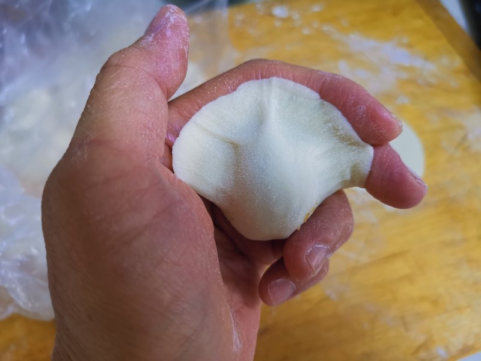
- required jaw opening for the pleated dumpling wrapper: 3.0in
